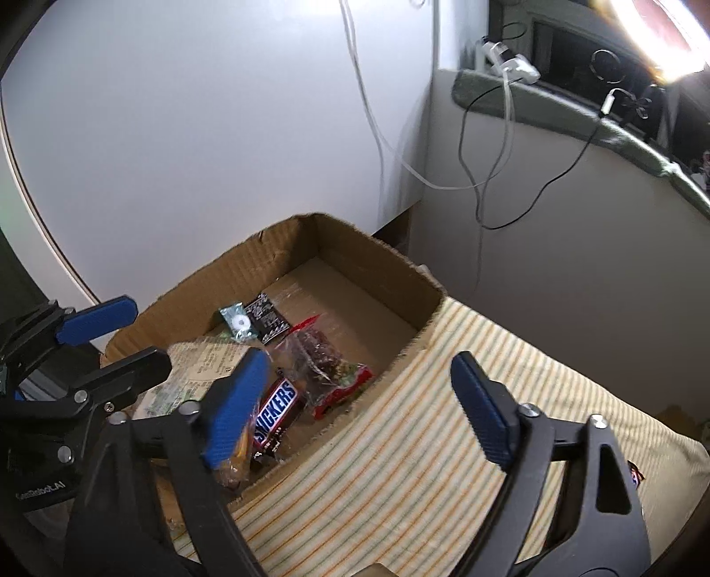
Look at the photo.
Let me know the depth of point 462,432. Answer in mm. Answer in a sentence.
Point 462,432 appears at a camera distance of 177 millimeters.
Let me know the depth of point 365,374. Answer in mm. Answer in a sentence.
Point 365,374 appears at a camera distance of 181 millimeters.
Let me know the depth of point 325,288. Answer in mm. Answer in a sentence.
Point 325,288 appears at a camera distance of 275 millimeters.
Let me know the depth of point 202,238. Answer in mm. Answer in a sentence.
Point 202,238 appears at a camera distance of 270 millimeters.
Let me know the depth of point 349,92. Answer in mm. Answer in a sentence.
Point 349,92 appears at a camera distance of 311 millimeters.
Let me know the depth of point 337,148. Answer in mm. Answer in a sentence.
Point 337,148 appears at a camera distance of 356 millimeters.
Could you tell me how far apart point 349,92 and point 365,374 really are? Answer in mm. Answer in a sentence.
The straight-line distance between point 349,92 and point 365,374 is 348 millimeters.
